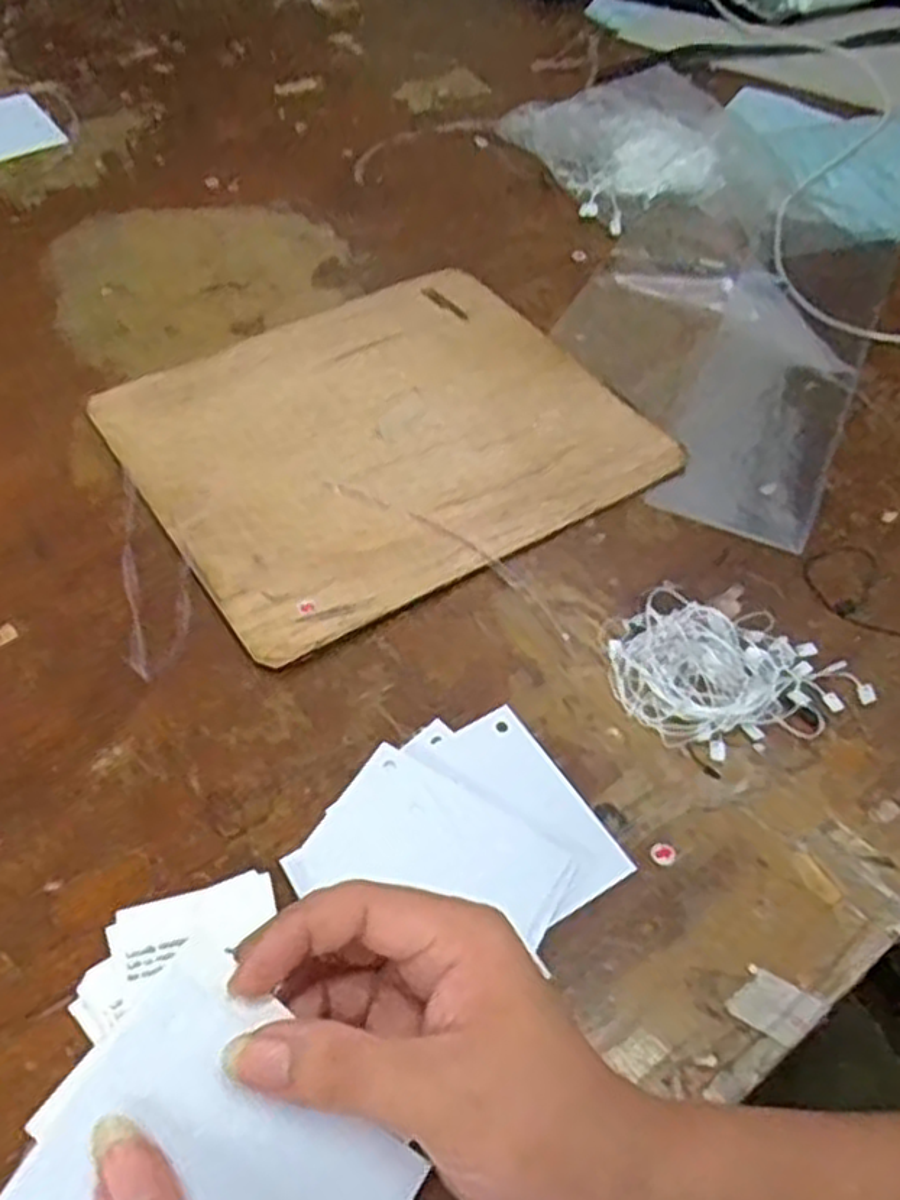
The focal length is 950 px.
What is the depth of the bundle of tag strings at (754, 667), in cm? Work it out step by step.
Opposite edges: (624, 621), (822, 734)
Actual size ≈ 11.2 cm
Size in pixels = √((822 - 624)² + (734 - 621)²) = 228 px
Depth = focal length × actual size / size in pixels = 950 × 11.2 / 228 = 46.7 cm
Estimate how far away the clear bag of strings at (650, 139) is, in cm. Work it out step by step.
Opposite edges: (495, 126), (771, 209)
Actual size ≈ 24.6 cm
Size in pixels = √((771 - 495)² + (209 - 126)²) = 288 px
Depth = focal length × actual size / size in pixels = 950 × 24.6 / 288 = 81.1 cm
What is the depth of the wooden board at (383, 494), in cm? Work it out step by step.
Opposite edges: (88, 403), (682, 461)
Actual size ≈ 36.8 cm
Size in pixels = √((682 - 88)² + (461 - 403)²) = 597 px
Depth = focal length × actual size / size in pixels = 950 × 36.8 / 597 = 58.6 cm
